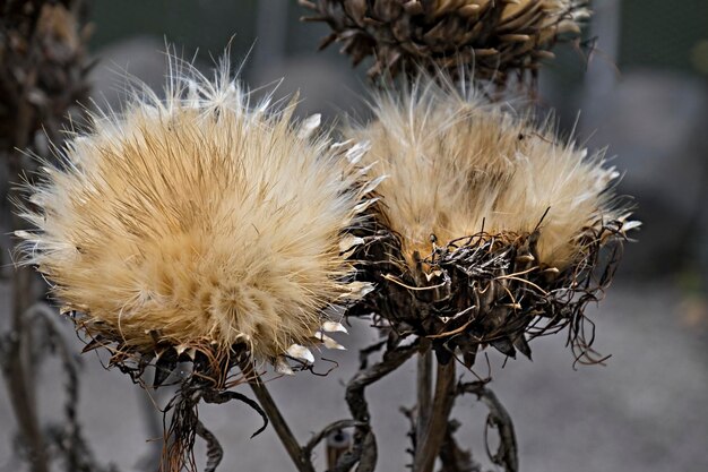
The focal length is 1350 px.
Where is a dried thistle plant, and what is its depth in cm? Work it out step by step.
Position in the image: (200, 238)
Edges: (20, 204), (367, 285)
Apparent span = sqrt((367 - 20)^2 + (285 - 204)^2) = 356 px
Actual span ≈ 11.0 cm
Distance from the camera = focal length * actual span / apparent span = 1350 * 11.0 / 356 = 41.7 cm
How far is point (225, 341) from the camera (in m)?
0.41
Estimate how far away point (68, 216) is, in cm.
42.9
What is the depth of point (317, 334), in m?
0.42
